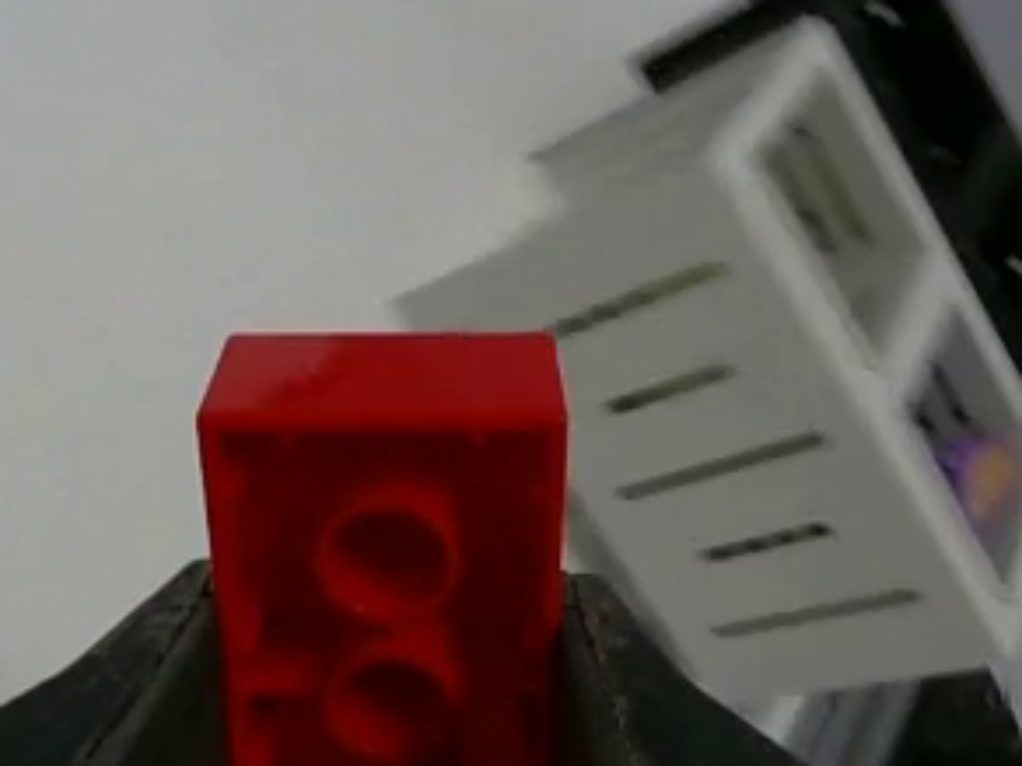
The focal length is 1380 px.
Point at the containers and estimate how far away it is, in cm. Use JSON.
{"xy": [733, 431], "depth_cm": 42.0}
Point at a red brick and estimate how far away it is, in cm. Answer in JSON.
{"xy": [386, 641], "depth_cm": 12.4}
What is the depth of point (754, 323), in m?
0.393
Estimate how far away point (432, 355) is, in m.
0.127
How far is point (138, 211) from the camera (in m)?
0.404
